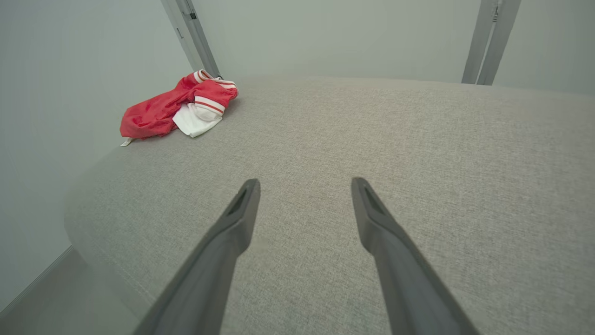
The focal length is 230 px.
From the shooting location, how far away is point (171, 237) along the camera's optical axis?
256 mm

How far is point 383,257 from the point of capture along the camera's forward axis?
75 mm

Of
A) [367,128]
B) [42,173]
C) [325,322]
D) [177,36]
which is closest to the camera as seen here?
[325,322]

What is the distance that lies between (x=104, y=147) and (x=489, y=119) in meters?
0.937

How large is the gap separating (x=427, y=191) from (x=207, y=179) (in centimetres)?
25.5

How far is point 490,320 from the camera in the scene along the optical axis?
14.3 cm

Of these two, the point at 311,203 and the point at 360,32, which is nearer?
the point at 311,203

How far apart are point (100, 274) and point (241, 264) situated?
0.203 metres

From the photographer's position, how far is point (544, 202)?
0.606ft

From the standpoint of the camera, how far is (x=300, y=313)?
17.6 centimetres

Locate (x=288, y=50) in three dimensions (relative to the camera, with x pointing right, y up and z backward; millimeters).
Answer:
(-31, 414, -817)

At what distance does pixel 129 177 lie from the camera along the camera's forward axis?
1.145 ft

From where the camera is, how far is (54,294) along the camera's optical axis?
628mm

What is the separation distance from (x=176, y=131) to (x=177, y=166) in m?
0.109

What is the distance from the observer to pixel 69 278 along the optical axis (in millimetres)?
670

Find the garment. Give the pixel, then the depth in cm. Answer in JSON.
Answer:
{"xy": [179, 110], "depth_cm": 42.3}

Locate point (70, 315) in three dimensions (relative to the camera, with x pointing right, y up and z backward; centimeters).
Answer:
(-59.6, -39.1, -56.4)

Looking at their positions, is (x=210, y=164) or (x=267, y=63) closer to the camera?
(x=210, y=164)
